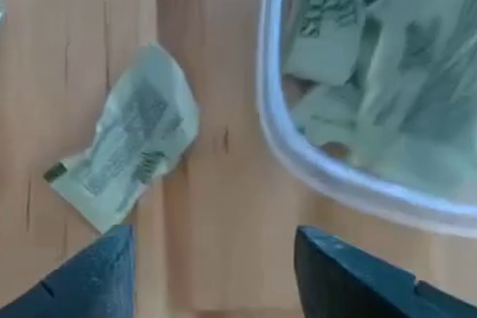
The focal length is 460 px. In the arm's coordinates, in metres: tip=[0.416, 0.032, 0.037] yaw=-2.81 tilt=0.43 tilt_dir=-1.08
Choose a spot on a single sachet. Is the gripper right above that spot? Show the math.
Single sachet: pixel (127, 140)
Where the gripper would land: (217, 229)
Offset right in the image ≈ -0.029 m
Offset up in the image ≈ 0.029 m
Image right, in the arm's axes = (cos(yaw), sin(yaw)) = (cos(-2.81), sin(-2.81)) = (-0.946, -0.326)
Image up, in the arm's axes = (-sin(yaw), cos(yaw)) = (0.326, -0.946)
Move = offset right × image right + offset up × image up = -0.029 × (-0.946, -0.326) + 0.029 × (0.326, -0.946) = (0.037, -0.018) m
New position = tip + move = (0.416, 0.032) + (0.037, -0.018) = (0.453, 0.014) m
Distance to move = √(0.037² + (-0.018)²) = 0.041 m
Lined up (within 0.02 m)? 0.041 ≥ 0.02, so no
